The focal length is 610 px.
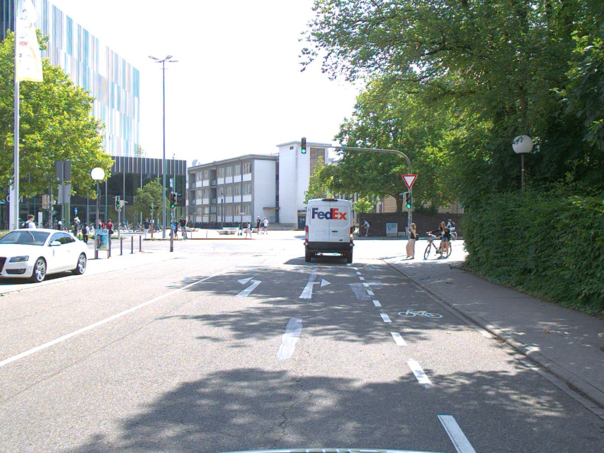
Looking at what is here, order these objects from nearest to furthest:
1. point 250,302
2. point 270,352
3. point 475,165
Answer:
point 270,352, point 250,302, point 475,165

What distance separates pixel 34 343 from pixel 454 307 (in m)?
7.64

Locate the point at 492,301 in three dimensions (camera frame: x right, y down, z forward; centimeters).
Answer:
(393, 146, 1256)

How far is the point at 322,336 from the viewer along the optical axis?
28.1ft

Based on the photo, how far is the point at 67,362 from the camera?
683cm

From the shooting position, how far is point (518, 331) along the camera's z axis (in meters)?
8.95

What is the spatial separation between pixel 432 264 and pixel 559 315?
13023mm

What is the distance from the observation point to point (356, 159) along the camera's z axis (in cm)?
6299

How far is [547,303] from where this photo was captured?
1191 centimetres

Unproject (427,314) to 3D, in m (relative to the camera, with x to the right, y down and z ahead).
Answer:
(2.27, 1.51, 11.01)

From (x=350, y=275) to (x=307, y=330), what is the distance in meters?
10.6

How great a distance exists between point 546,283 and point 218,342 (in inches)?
327

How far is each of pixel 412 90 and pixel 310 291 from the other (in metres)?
16.0

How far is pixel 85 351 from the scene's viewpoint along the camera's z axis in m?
7.38

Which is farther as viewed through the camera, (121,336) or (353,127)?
(353,127)

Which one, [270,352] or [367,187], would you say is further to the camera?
[367,187]

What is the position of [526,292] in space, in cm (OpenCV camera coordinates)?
(513, 144, 1393)

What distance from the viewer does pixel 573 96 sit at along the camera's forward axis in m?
10.5

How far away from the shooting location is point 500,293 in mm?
13773

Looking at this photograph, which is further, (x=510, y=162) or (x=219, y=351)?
(x=510, y=162)

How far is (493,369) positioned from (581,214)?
596 cm

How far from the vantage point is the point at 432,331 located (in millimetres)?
9109

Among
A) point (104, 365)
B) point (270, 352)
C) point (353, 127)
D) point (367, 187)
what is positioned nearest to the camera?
point (104, 365)
